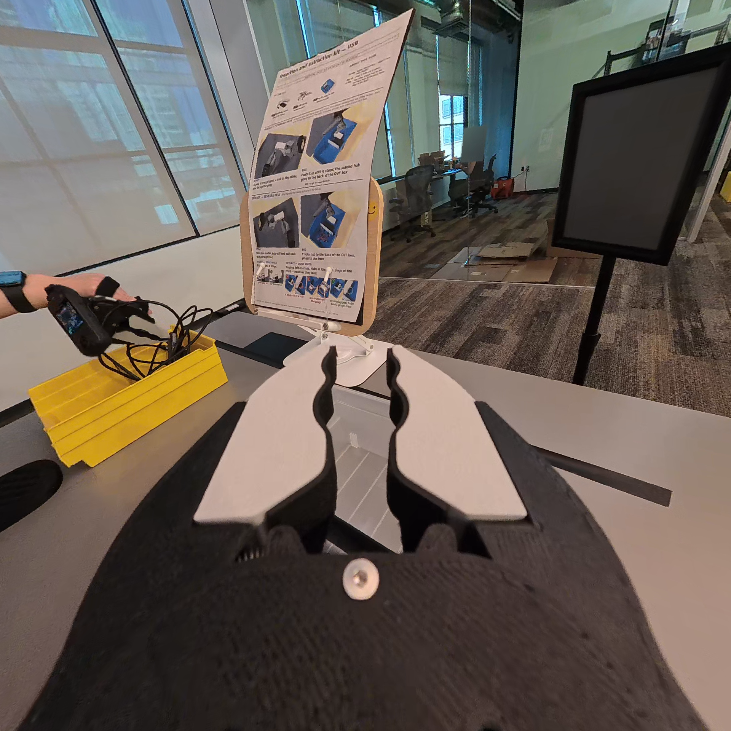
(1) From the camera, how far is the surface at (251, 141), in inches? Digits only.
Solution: 124.2
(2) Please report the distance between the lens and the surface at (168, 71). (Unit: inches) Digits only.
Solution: 101.5
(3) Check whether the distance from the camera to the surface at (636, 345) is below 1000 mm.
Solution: no
